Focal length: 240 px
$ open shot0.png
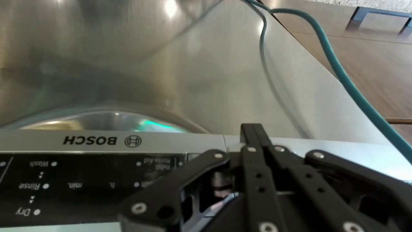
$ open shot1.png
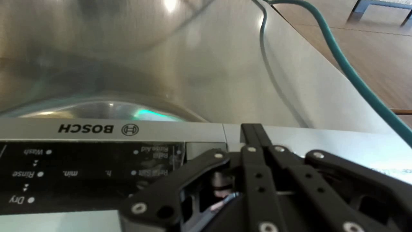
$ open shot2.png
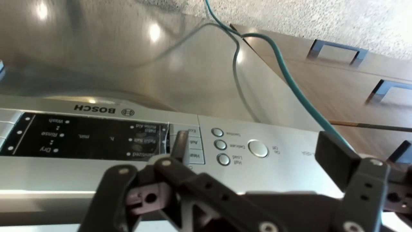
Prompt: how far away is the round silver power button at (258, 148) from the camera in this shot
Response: 23.8 centimetres

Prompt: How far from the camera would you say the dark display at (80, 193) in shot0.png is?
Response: 14.2 centimetres

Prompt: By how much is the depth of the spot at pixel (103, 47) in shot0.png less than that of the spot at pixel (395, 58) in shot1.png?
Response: 8.8 centimetres

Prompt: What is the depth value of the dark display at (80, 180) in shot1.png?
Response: 13.9 centimetres

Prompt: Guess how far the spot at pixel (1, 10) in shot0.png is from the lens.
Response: 36.1 centimetres

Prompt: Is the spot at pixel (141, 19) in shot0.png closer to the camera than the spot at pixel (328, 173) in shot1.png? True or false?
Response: false

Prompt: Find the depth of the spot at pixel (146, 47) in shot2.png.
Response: 45.5 centimetres

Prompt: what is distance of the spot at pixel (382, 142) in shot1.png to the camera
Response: 21.7 centimetres

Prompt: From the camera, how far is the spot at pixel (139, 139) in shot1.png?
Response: 16.4 centimetres

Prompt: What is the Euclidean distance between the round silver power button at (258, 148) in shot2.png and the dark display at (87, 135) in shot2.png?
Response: 15.7 centimetres

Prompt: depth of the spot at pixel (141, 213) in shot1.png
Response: 8.3 centimetres

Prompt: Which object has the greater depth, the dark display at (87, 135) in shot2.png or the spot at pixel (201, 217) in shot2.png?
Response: the dark display at (87, 135) in shot2.png

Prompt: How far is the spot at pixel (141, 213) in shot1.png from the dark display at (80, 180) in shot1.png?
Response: 7.7 centimetres

